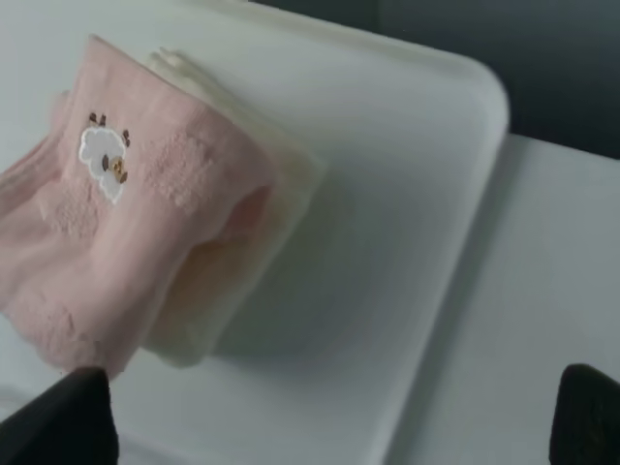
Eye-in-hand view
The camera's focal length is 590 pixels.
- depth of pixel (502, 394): 12.9 inches
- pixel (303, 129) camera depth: 14.1 inches
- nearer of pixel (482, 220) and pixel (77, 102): pixel (77, 102)
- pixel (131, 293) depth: 10.2 inches
